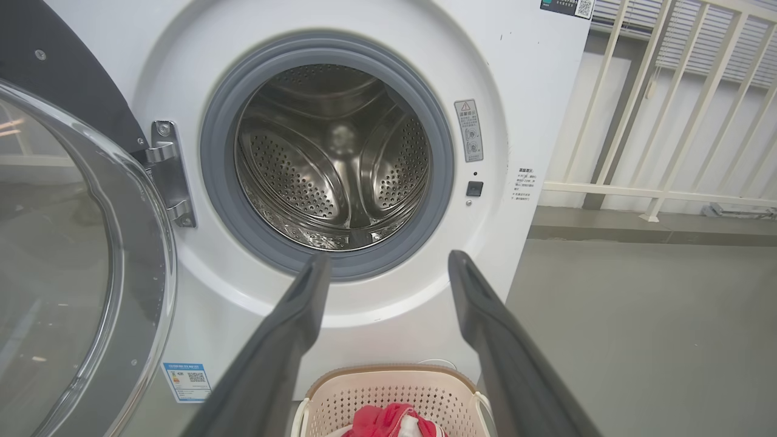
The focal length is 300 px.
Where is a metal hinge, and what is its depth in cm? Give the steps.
Position in the image: (162, 164)
Edge pixels: (154, 121), (176, 223)
Span in pixels = √((176 - 154)² + (223 - 121)²) = 104 px
Physical span ≈ 12.8 cm
Distance from the camera = focal length · physical span / span in pixels = 300 · 12.8 / 104 = 36.9 cm
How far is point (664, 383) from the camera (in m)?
0.673
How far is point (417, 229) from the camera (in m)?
0.452
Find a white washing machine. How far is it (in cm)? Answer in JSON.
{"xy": [349, 119], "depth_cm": 70.2}
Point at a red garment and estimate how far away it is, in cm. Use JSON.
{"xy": [376, 420], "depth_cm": 39.6}
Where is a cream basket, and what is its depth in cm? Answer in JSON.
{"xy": [430, 387], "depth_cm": 52.5}
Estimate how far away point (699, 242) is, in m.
1.389
